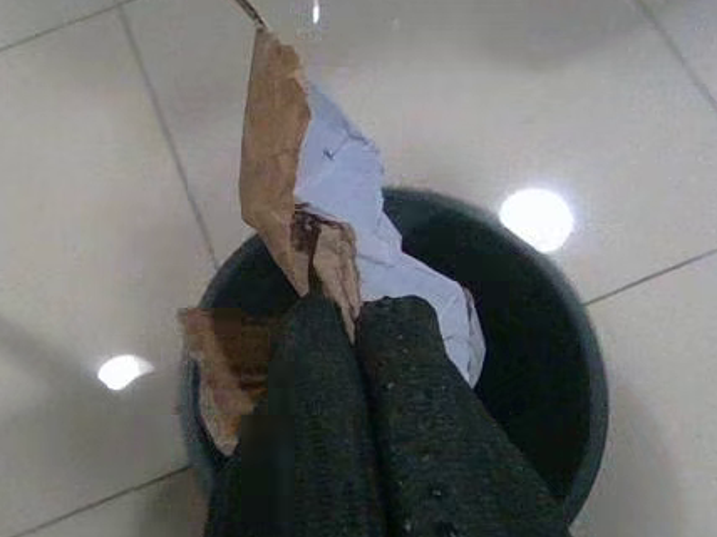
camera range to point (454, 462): 0.062 m
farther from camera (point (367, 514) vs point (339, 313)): point (339, 313)
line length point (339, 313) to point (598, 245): 0.653 m
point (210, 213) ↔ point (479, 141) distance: 0.293 m
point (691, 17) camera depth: 0.777 m
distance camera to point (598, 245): 0.691 m
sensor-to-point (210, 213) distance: 0.699 m
